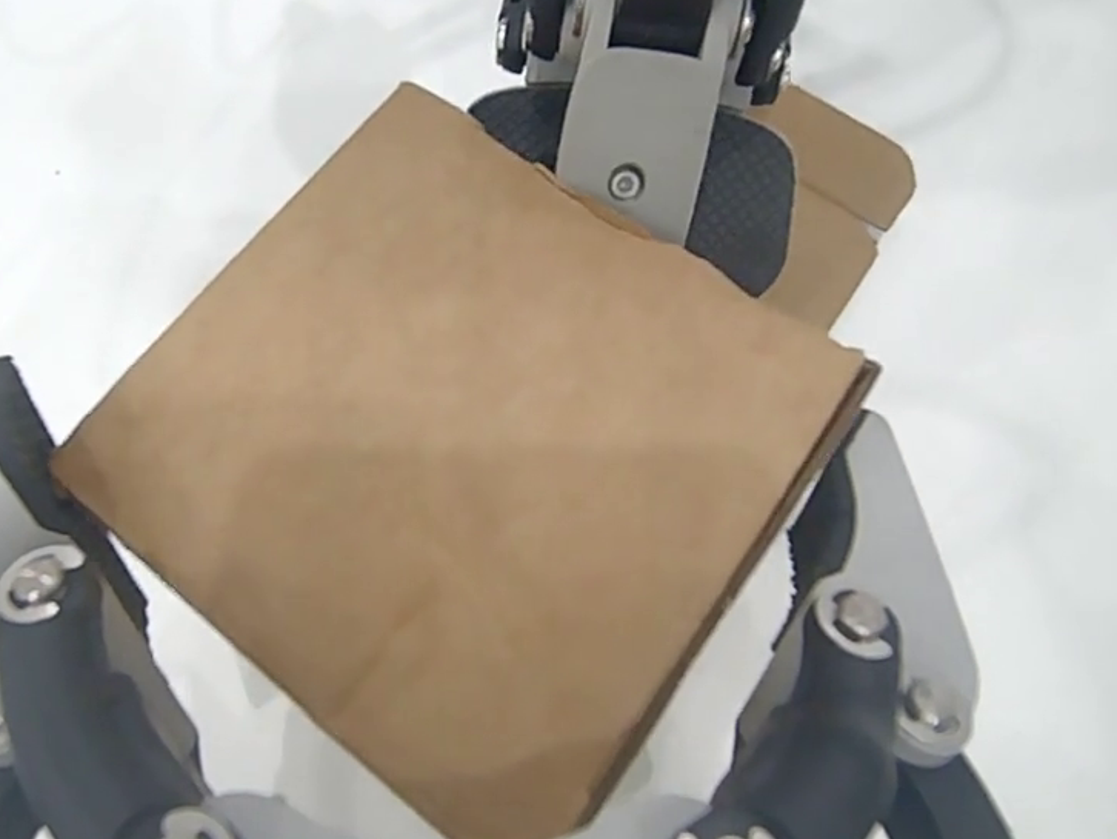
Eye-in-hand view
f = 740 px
- The carton — how wide is it in reality?
a) 4.8 centimeters
b) 8.1 centimeters
c) 13.7 centimeters
- b
- depth of the carton
a) 8.4 centimeters
b) 5.5 centimeters
- a
